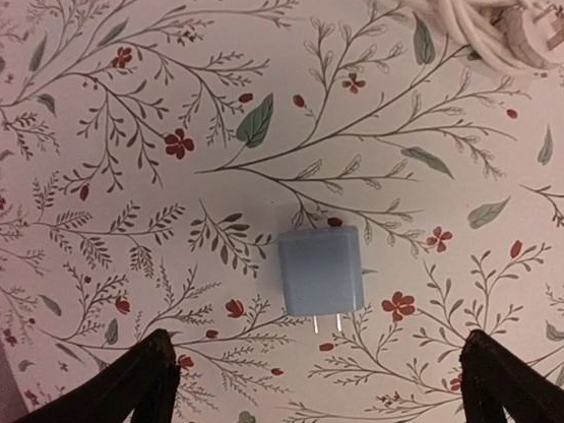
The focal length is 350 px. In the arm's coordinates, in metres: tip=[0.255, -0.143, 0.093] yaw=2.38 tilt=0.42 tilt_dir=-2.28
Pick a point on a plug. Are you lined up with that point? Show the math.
Plug: pixel (318, 258)
Spot straight below the gripper: (321, 279)
Gap right in the picture ~ -0.001 m
Gap up in the picture ~ 0.010 m
Picture right, in the arm's axes = (cos(yaw), sin(yaw)) = (cos(2.38), sin(2.38)) = (-0.724, 0.690)
Picture up, in the arm's axes = (-sin(yaw), cos(yaw)) = (-0.690, -0.724)
Move = gap right * picture right + gap up * picture up = -0.001 * (-0.724, 0.690) + 0.010 * (-0.690, -0.724) = (-0.006, -0.008) m
Target = tip + move = (0.255, -0.143) + (-0.006, -0.008) = (0.249, -0.151) m
Length of the move = sqrt((-0.006)**2 + (-0.008)**2) = 0.010 m
Lined up (within 0.02 m)? 0.010 < 0.02, so yes
